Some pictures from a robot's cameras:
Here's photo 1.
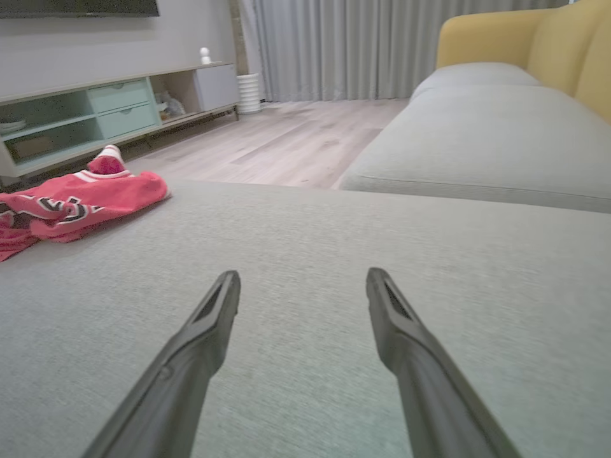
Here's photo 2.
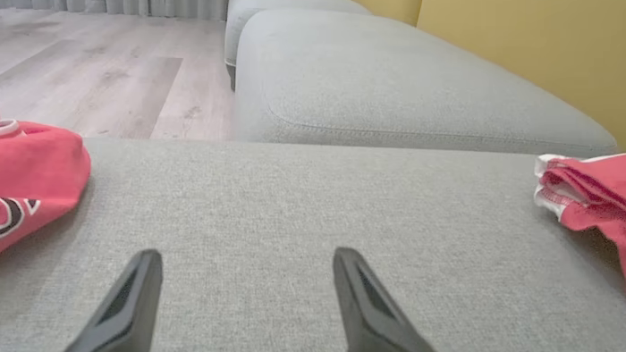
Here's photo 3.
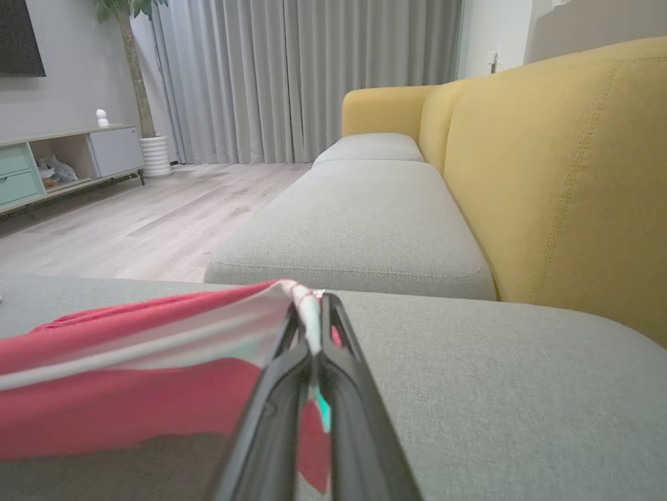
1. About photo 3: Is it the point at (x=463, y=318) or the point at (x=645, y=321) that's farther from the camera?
the point at (x=645, y=321)
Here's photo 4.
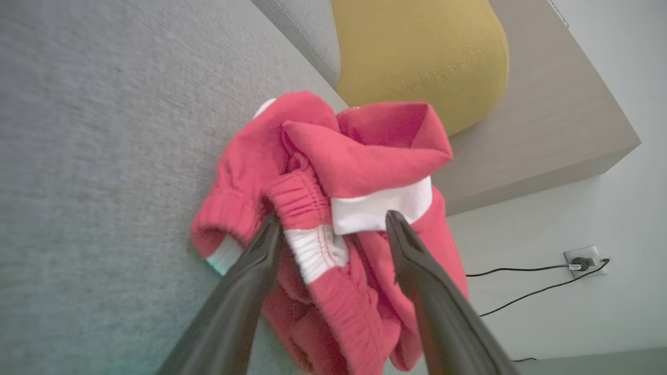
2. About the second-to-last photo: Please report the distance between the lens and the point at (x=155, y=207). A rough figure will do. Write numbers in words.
seven feet
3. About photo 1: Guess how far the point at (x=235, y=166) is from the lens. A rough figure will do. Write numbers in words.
six feet
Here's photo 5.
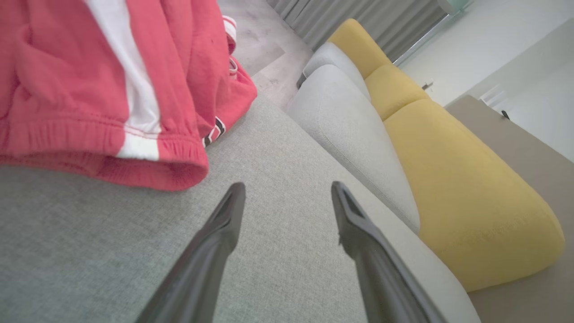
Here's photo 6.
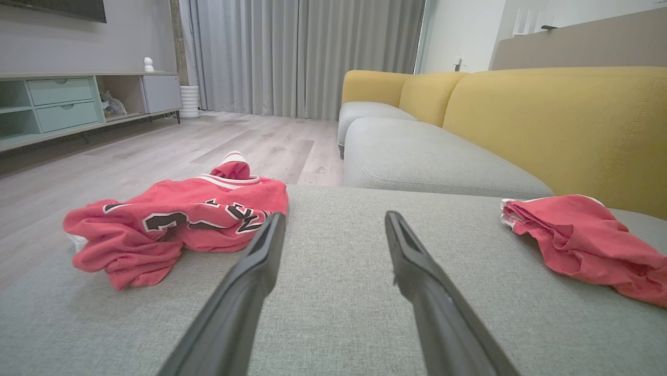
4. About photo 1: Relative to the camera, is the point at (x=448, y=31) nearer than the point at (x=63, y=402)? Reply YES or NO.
NO
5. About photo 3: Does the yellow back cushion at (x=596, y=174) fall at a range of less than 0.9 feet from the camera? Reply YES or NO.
NO
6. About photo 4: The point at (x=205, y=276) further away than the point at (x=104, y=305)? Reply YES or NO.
YES
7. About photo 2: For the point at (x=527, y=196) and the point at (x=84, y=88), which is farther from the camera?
the point at (x=84, y=88)
